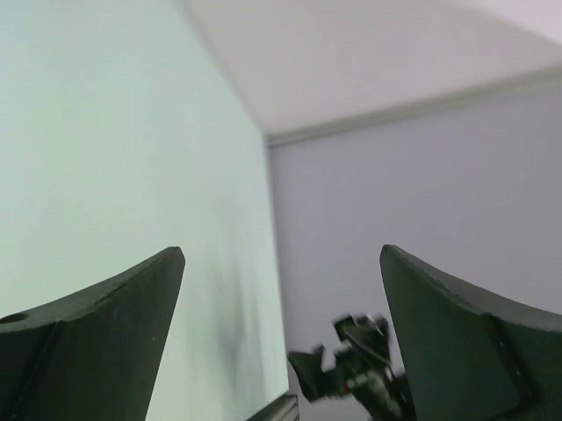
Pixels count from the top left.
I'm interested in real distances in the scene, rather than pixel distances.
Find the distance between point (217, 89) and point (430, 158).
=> 0.620m
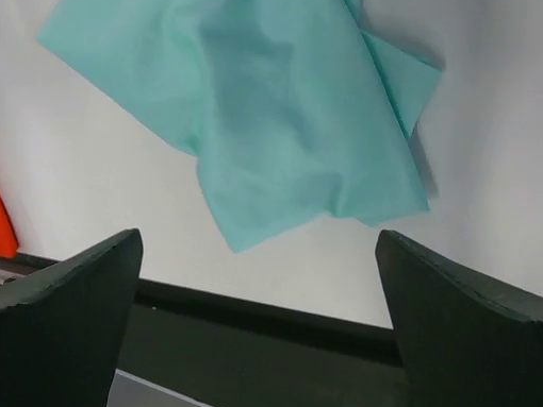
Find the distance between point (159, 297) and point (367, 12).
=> 0.359m
